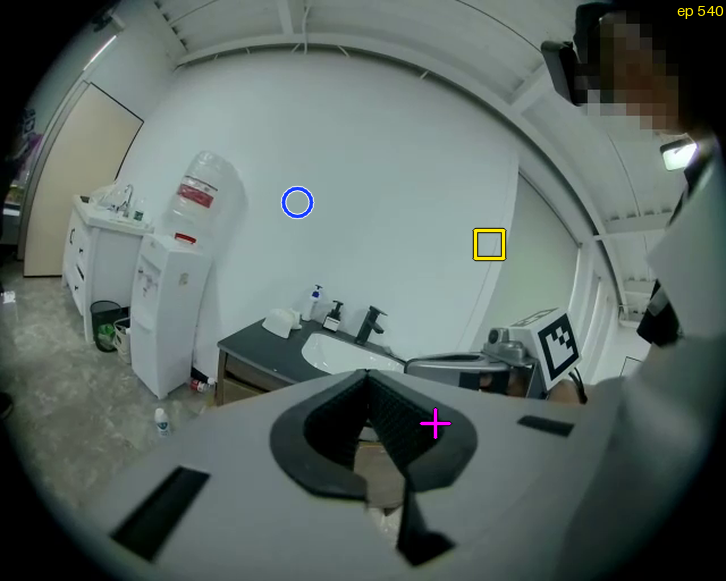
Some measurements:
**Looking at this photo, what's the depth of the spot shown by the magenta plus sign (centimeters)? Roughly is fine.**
5 cm

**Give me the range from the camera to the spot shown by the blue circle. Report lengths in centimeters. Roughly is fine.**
77 cm

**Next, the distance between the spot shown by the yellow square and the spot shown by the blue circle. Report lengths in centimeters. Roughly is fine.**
110 cm

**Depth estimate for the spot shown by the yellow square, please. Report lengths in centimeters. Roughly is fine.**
88 cm

